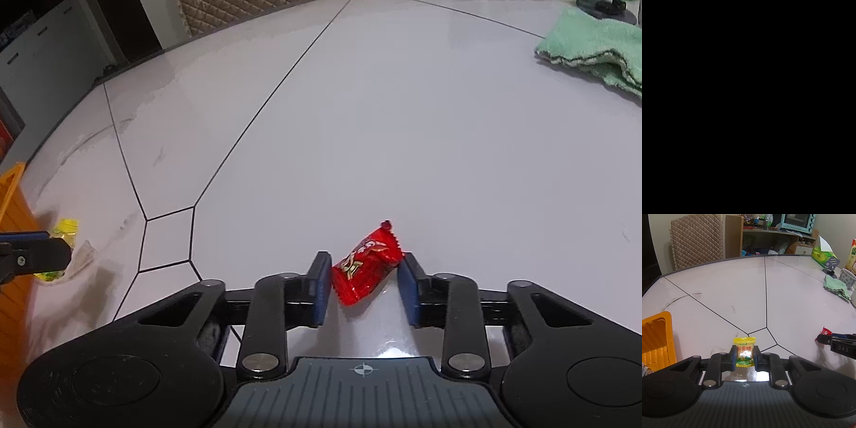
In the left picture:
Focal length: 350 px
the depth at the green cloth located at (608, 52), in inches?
8.9 inches

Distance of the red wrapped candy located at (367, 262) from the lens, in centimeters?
15.4 centimeters

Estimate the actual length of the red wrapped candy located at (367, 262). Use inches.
1.5 inches

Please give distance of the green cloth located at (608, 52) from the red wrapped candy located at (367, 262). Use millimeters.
256 millimeters

